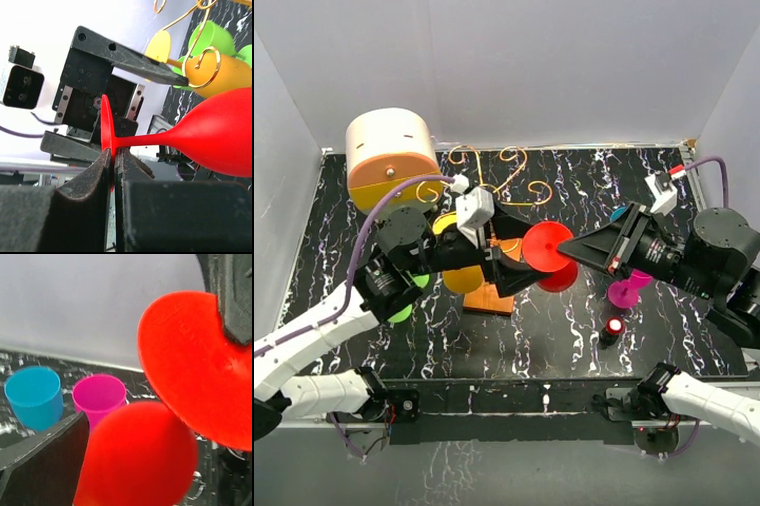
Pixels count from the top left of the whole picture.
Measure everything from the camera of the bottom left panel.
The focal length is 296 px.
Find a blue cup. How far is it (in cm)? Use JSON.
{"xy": [35, 396], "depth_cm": 50.5}
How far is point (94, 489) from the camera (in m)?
0.167
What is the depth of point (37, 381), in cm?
49.4
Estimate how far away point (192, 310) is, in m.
0.118
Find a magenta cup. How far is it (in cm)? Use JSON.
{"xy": [99, 396], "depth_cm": 49.9}
